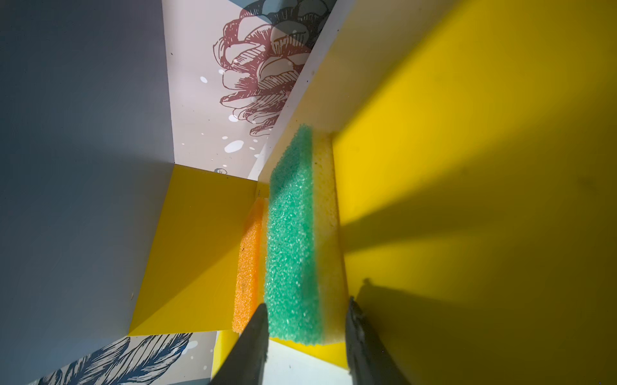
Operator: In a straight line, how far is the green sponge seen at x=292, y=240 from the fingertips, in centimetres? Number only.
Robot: 3.9
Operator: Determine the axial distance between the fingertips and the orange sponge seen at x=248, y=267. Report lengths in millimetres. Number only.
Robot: 96
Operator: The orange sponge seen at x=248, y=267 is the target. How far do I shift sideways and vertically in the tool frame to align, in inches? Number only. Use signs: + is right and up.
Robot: -2.2, -2.8
